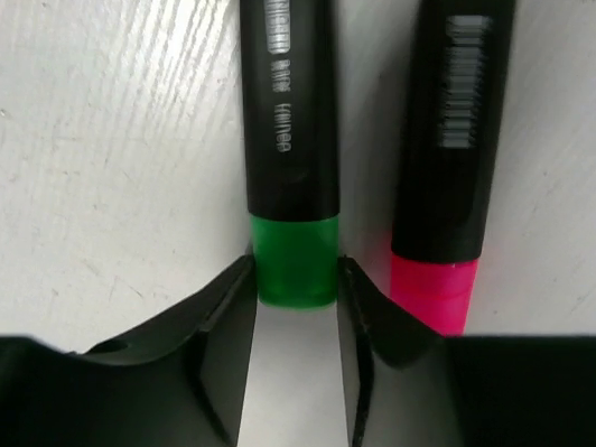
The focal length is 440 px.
The point at x=98, y=285 sits deeper in the scene than the pink-capped black marker near x=446, y=169, by 4.0 cm.
The straight-line distance between the pink-capped black marker near x=446, y=169 and the point at x=85, y=292 is 13.0 cm.
The point at x=520, y=118 is at a depth of 12.4 cm.
Weighing the point at x=198, y=387 against the point at x=453, y=220 for camera distance, the nearer is the point at x=198, y=387.
The z-distance from the camera to the point at x=85, y=292 is 16.0 cm.
The range from the camera to the point at x=486, y=27 is 10.3 cm.
The 3D distance between the point at x=198, y=387 and the point at x=585, y=320 comes to 14.4 cm.
